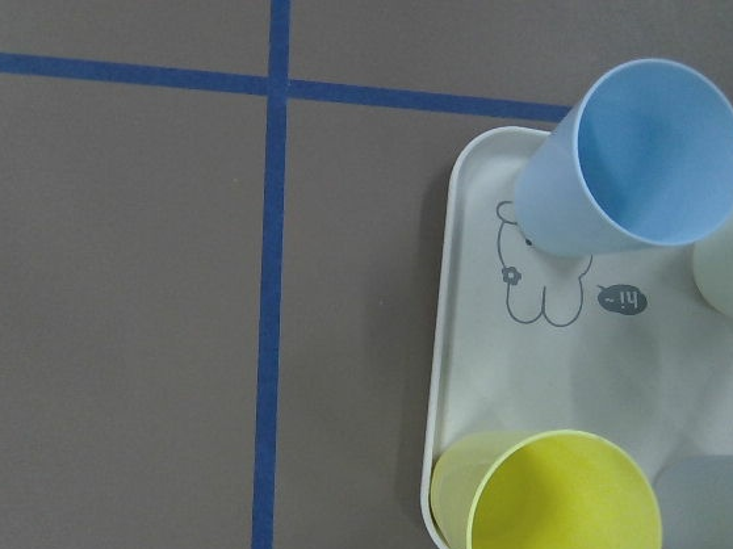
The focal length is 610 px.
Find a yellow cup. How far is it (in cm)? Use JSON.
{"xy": [547, 515], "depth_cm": 29.0}
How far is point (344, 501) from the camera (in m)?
0.294
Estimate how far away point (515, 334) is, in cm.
31.2
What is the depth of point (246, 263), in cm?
29.6
